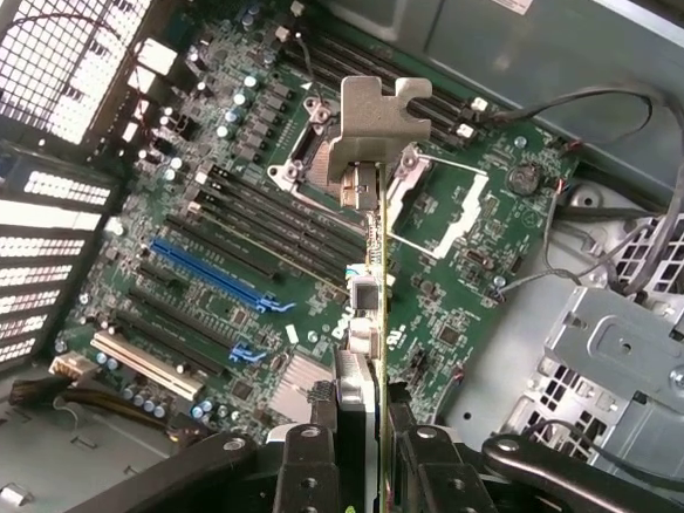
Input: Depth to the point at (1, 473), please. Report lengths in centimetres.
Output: Somewhere near 23.3 cm.
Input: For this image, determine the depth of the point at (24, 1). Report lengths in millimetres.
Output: 213 mm.
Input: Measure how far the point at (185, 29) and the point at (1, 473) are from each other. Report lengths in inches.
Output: Looks like 11.9 in.
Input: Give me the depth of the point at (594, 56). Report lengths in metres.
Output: That's 0.235 m.
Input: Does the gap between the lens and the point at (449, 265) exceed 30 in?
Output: No.
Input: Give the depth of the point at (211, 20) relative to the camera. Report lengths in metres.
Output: Approximately 0.336 m.
